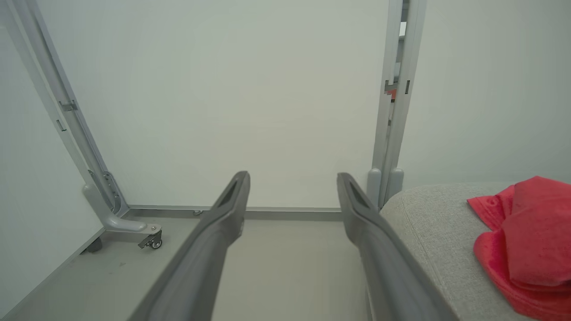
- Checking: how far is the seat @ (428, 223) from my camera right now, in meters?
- About 0.321 m from the camera.
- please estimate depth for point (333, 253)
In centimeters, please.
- I'd estimate 66.5 cm.
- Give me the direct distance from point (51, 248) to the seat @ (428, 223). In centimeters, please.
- About 91.0 cm, straight-line.
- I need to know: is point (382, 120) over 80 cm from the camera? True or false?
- false
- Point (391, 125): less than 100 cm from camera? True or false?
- true
